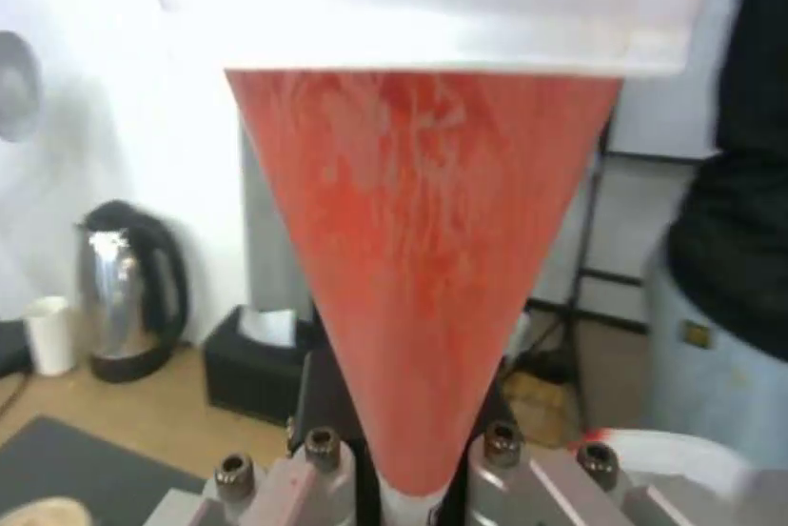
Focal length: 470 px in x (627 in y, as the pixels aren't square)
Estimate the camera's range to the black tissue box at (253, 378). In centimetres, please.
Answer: 76.8 cm
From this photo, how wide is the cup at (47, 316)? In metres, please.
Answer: 0.076 m
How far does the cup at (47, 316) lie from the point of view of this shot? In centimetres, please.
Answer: 83.6 cm
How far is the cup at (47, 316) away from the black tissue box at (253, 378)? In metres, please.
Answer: 0.401 m
